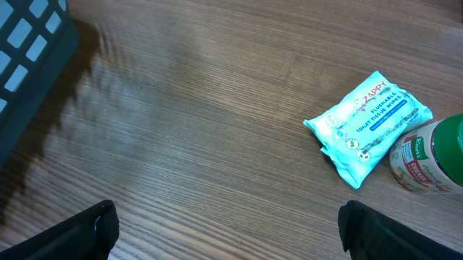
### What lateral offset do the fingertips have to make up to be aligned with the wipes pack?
0.132m to the right.

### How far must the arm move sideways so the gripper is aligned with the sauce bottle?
0.173m to the right.

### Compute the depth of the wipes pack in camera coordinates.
0.244m.

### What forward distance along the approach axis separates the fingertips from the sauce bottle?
0.105m.

